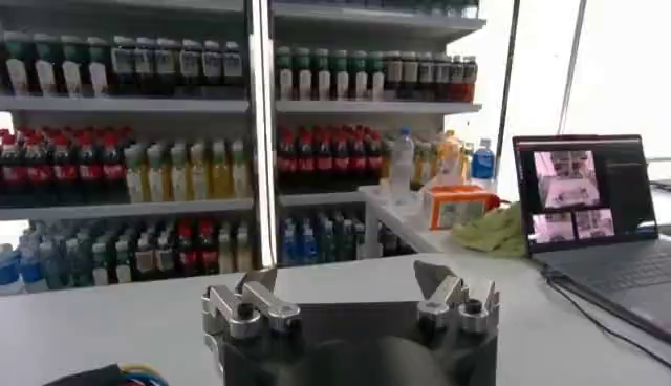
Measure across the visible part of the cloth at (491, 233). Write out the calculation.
Actual size: about 13.8 cm
Endpoints: (453, 239), (522, 229)
Size in the image = sqrt((522 - 453)^2 + (239 - 229)^2) = 70 px
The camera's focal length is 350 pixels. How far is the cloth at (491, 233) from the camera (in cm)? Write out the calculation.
Distance from the camera = focal length * actual size / size in the image = 350 * 13.8 / 70 = 69.0 cm
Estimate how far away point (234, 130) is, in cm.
159.4
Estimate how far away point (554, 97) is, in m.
2.260
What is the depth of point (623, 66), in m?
2.347
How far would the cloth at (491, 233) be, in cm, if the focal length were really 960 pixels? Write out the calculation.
Distance from the camera = focal length * actual size / size in the image = 960 * 13.8 / 70 = 189.3 cm
